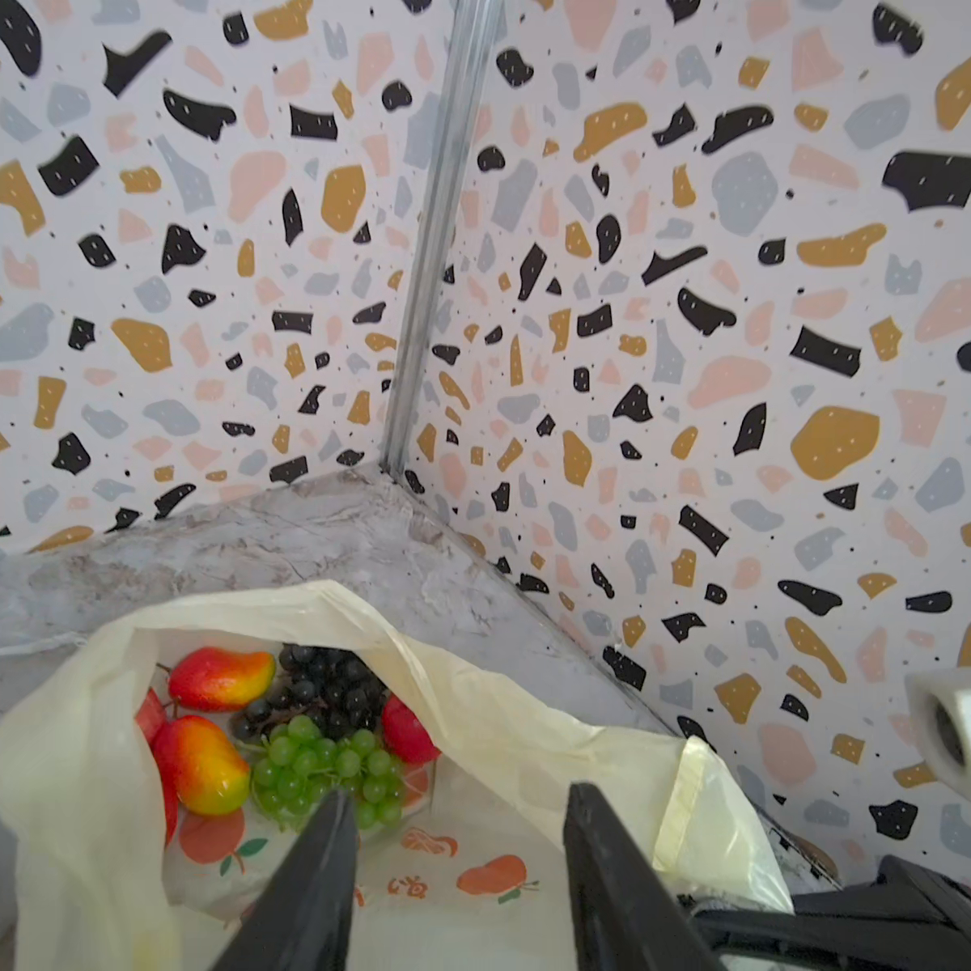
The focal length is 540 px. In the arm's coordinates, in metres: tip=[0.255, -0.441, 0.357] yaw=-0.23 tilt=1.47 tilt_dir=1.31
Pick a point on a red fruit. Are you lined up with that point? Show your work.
Red fruit: at (218, 679)
Where the gripper would land, going straight down: below the picture
Error right in the picture ≈ -0.126 m
Error up in the picture ≈ 0.255 m
Picture right, in the arm's axes = (cos(yaw), sin(yaw)) = (cos(-0.23), sin(-0.23)) = (0.974, -0.228)
Picture up, in the arm's axes = (-sin(yaw), cos(yaw)) = (0.228, 0.974)
Move = error right × picture right + error up × picture up = -0.126 × (0.974, -0.228) + 0.255 × (0.228, 0.974) = (-0.065, 0.277) m
Target = tip + move = (0.255, -0.441) + (-0.065, 0.277) = (0.190, -0.164) m
Distance to move = √((-0.065)² + 0.277²) = 0.285 m
Lined up (within 0.02 m)? 0.285 ≥ 0.02, so no
